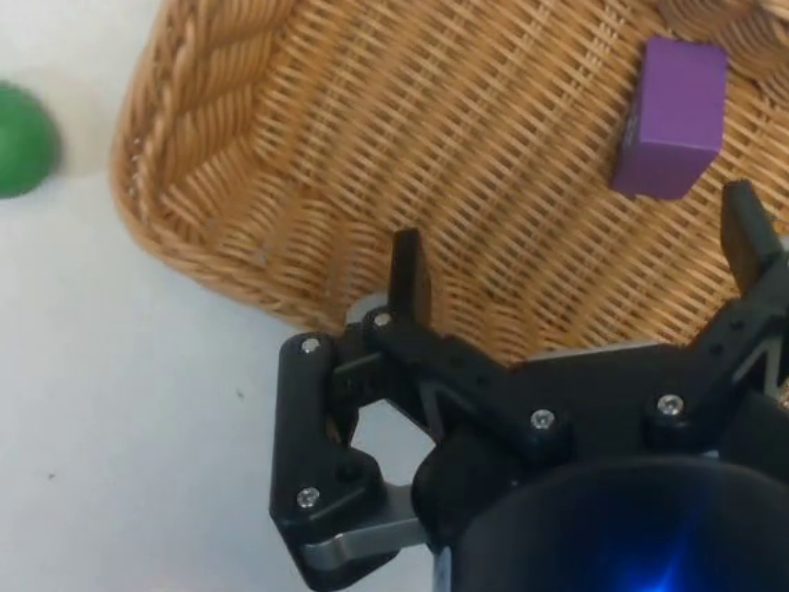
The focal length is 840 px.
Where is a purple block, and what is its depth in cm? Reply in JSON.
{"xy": [673, 132], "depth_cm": 30.3}
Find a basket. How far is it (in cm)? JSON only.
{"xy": [293, 130], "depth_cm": 33.1}
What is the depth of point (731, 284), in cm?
36.7
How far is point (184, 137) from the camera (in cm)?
29.2
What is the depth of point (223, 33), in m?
0.277
